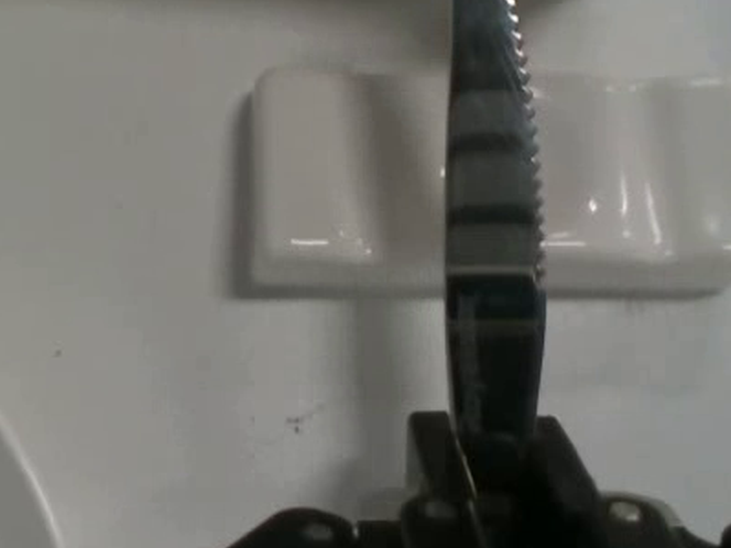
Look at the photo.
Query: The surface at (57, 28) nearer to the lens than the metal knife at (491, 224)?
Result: Nope.
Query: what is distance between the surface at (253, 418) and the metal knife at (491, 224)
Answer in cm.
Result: Somewhere around 7.5cm.
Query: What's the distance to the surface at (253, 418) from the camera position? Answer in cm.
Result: Roughly 22.1cm from the viewpoint.
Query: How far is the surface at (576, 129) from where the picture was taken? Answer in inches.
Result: Roughly 8.9in from the viewpoint.
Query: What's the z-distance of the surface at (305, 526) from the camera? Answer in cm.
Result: The depth is 13.7cm.
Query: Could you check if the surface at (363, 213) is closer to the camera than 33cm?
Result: Yep.
